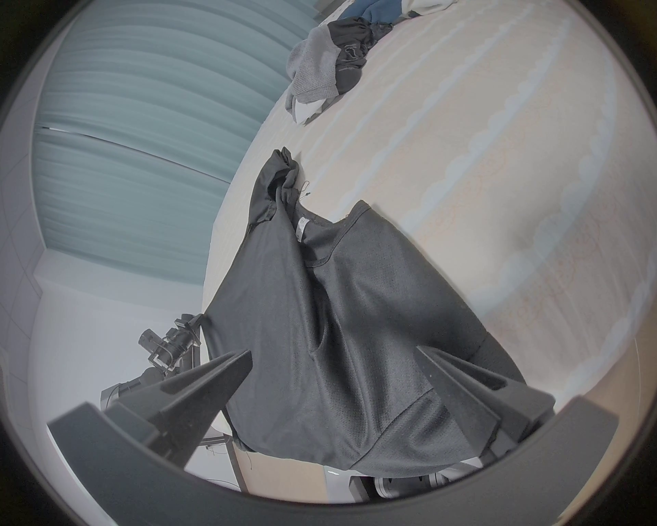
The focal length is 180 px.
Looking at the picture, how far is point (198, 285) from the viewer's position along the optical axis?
217.3 centimetres

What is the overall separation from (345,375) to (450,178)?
0.17 m

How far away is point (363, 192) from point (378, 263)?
3.18 inches

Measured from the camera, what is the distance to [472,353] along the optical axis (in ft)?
0.24

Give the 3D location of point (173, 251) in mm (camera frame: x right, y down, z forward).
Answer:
(-1770, -134, 1638)

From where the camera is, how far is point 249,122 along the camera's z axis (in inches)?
41.86

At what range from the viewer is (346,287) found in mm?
144

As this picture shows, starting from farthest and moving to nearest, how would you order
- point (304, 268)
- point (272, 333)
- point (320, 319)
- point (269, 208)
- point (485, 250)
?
point (269, 208) → point (272, 333) → point (304, 268) → point (320, 319) → point (485, 250)

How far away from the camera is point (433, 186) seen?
0.12m

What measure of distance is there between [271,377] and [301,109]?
473mm

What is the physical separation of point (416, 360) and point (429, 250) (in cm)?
7.1

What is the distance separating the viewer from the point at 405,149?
0.14m

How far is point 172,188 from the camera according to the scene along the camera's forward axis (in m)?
1.17

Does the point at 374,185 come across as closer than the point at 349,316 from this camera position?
No

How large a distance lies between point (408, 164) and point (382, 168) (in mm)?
28

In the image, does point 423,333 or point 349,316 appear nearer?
point 423,333

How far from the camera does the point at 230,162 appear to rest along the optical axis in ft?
4.06

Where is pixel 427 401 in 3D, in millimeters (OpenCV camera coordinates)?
(58, 81, 80)

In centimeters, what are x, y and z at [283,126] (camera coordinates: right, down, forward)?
(-13.9, -42.7, 46.4)

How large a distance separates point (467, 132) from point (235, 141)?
158.4 centimetres

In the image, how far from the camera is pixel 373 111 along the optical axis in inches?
7.20

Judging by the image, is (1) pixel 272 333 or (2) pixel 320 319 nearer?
(2) pixel 320 319

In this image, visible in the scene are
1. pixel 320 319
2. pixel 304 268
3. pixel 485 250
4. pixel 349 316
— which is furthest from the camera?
pixel 304 268
